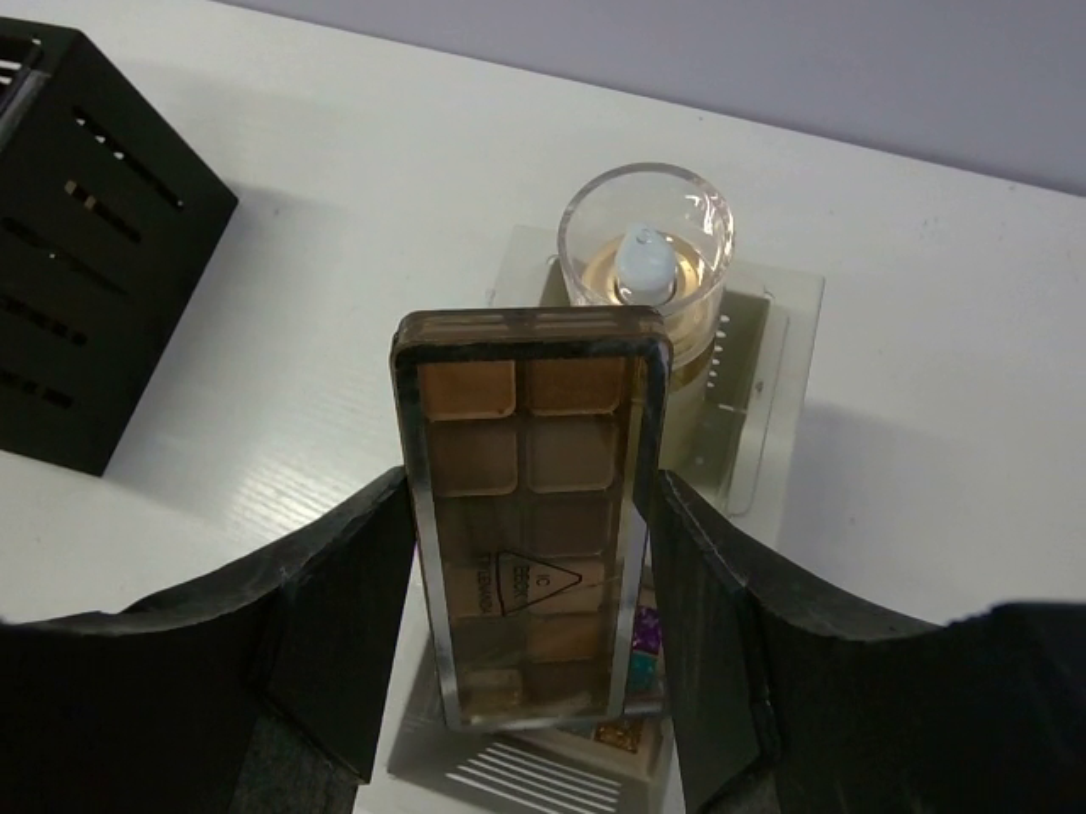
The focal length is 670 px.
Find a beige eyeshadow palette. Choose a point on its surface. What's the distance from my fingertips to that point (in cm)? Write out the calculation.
Where the fingertips would meet: pixel (531, 487), depth ≈ 14.9 cm
Beige eyeshadow palette: pixel (530, 407), depth ≈ 12.7 cm
Forward = object depth - fingertip depth = 12.7 - 14.9 = -2.2 cm
Right of the fingertips ≈ 0.1 cm
Down from the fingertips ≈ -1.8 cm
Total distance = √(forward² + right² + down²) = √((-2.2)² + 0.1² + (-1.8)²) = 2.8 cm
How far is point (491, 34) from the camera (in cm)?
41.5
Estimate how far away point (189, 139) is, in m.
0.45
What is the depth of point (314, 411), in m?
0.37
